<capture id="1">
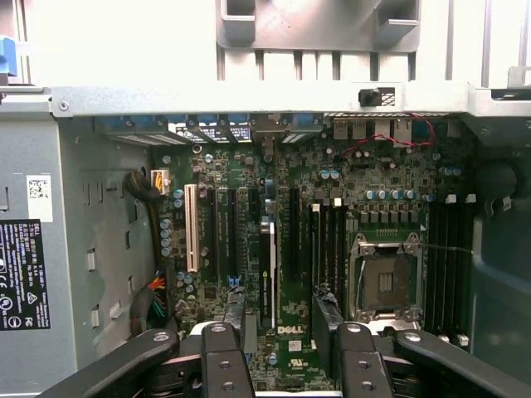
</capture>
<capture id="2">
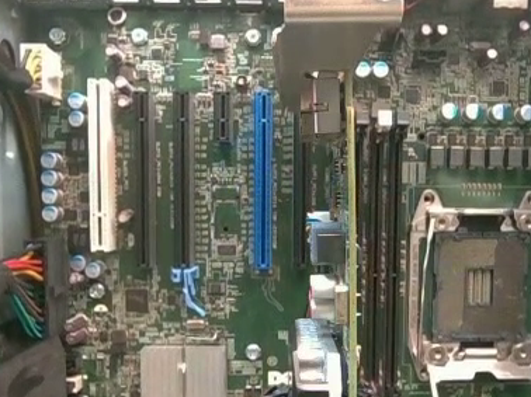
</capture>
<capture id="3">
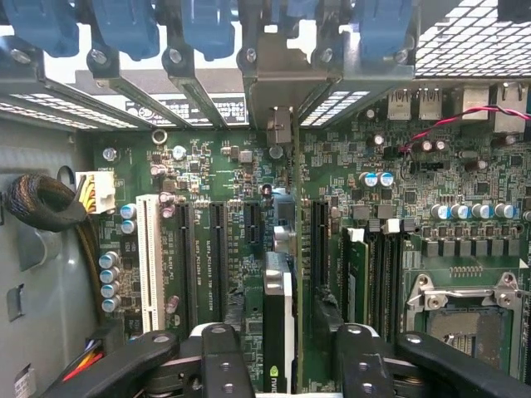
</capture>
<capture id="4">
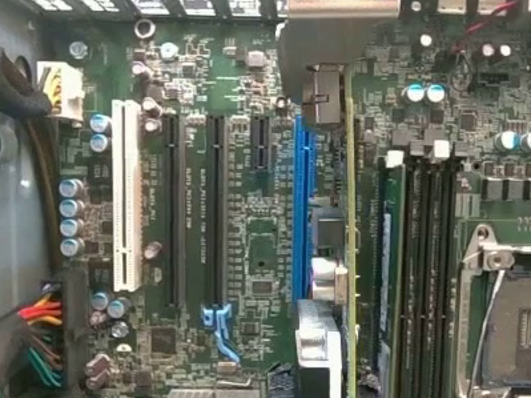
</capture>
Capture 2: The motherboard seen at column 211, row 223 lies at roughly 29.3 cm from the camera.
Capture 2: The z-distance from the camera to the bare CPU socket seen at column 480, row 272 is 28.8 cm.
